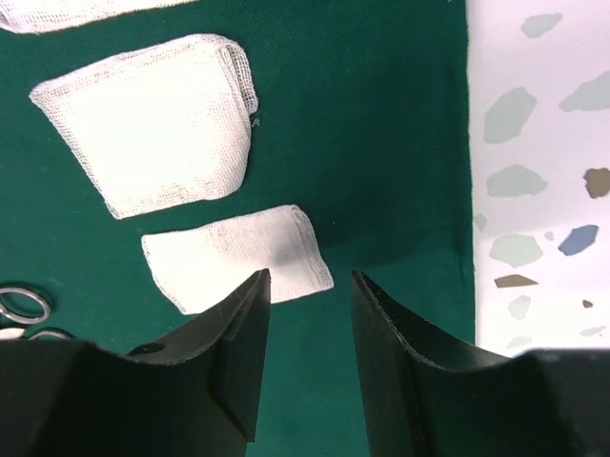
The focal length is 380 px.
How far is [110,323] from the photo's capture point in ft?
0.622

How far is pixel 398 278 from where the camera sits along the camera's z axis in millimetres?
163

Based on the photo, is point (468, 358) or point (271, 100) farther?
point (271, 100)

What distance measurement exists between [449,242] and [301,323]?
3.12 inches

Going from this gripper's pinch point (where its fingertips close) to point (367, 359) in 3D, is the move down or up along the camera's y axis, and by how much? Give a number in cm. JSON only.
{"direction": "down", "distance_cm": 1.8}

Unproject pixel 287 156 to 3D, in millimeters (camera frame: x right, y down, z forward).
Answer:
(-9, -27, 132)

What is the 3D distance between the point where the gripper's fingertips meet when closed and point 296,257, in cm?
1.3

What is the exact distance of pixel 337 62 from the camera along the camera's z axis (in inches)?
4.45

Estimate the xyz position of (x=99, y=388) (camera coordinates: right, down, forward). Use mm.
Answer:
(-22, 16, 39)

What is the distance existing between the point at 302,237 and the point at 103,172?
79mm

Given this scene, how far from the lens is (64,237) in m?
0.158

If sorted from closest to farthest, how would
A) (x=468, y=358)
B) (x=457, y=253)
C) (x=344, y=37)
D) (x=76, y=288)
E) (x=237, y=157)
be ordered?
1. (x=468, y=358)
2. (x=344, y=37)
3. (x=237, y=157)
4. (x=457, y=253)
5. (x=76, y=288)

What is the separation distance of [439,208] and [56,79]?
0.138 metres

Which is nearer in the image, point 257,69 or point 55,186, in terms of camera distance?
point 257,69

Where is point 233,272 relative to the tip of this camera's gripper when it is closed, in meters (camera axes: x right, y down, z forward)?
(-0.034, -0.001, 0.016)

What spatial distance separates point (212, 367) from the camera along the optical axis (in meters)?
0.068

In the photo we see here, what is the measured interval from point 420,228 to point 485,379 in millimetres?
111

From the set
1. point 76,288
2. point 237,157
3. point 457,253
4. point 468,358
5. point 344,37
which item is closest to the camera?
point 468,358

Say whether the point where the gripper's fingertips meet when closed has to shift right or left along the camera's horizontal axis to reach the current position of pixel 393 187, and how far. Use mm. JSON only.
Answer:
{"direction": "right", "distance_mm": 31}

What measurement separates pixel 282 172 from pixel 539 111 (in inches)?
3.46

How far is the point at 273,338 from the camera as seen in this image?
0.190m

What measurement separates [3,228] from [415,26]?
177 millimetres

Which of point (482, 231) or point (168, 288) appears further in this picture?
point (168, 288)

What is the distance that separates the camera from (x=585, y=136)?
125 mm

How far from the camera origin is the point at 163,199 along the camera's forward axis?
14.4cm

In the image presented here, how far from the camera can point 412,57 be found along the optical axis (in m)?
0.112

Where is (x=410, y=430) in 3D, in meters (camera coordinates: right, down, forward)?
(0.016, 0.033, 0.062)
